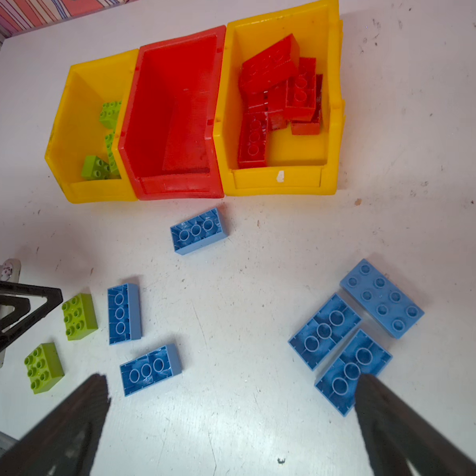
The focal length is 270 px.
Question: Copying the photo's arrangement of the blue brick at 379,296 and the green brick at 43,362 onto a shelf, which side would the green brick at 43,362 occupy, left or right?
Answer: left

Question: If a hand at the photo's centre retreats from the blue brick at 379,296, does it go right or left?
Answer: left

Question: Bucketing x into two bins where bin 0 is the left half, which does the green brick at 43,362 fall in, column 1 or column 0?
Answer: column 0

